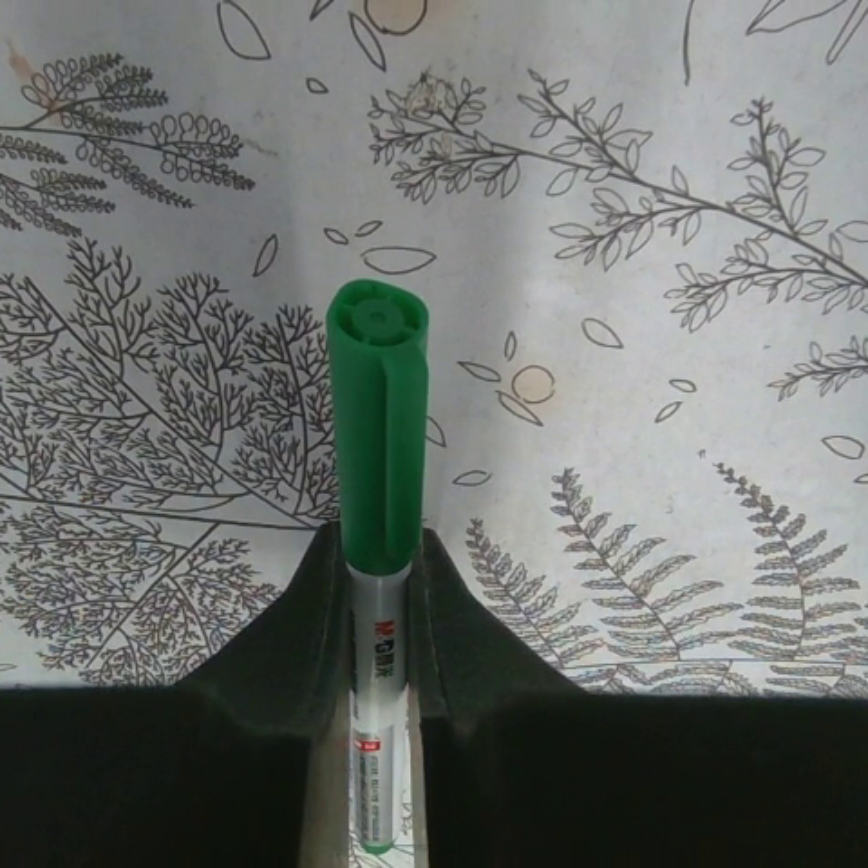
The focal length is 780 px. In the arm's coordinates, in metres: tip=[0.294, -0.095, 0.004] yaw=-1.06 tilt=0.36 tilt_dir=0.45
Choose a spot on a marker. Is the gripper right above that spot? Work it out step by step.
Marker: at (375, 324)
Where the gripper would land: (386, 540)
Gap right in the image ≈ -0.001 m
Gap up in the image ≈ 0.057 m
Image right, in the arm's axes = (cos(yaw), sin(yaw)) = (cos(-1.06), sin(-1.06)) = (0.489, -0.872)
Image up, in the arm's axes = (-sin(yaw), cos(yaw)) = (0.872, 0.489)
Move = gap right × image right + gap up × image up = -0.001 × (0.489, -0.872) + 0.057 × (0.872, 0.489) = (0.049, 0.029) m
New position = tip + move = (0.294, -0.095) + (0.049, 0.029) = (0.343, -0.066) m
Distance to move = √(0.049² + 0.029²) = 0.057 m
Lined up (within 0.02 m)? 0.057 ≥ 0.02, so no
